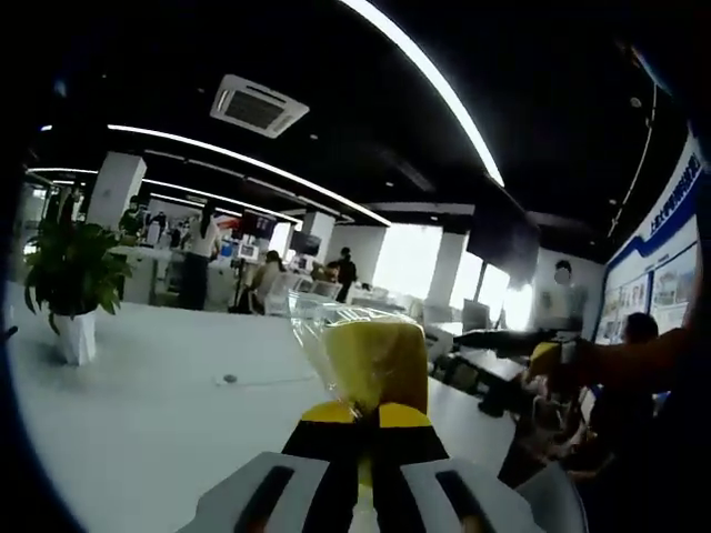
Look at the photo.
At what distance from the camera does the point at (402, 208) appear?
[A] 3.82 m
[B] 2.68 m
[A]

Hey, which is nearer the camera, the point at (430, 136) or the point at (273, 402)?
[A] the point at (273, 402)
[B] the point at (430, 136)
[A]

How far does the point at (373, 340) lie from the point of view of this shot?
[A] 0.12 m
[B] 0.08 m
[A]

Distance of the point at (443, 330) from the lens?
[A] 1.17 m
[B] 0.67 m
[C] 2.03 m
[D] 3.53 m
[C]

